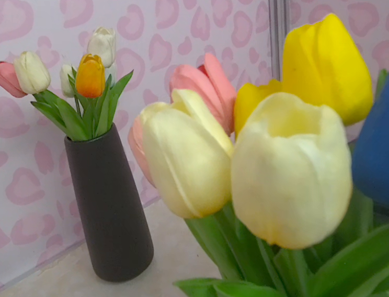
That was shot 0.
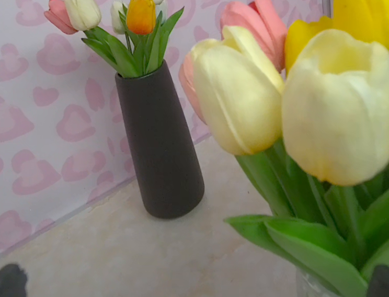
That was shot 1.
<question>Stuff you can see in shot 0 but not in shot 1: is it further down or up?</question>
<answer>up</answer>
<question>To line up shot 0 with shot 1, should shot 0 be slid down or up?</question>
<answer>up</answer>
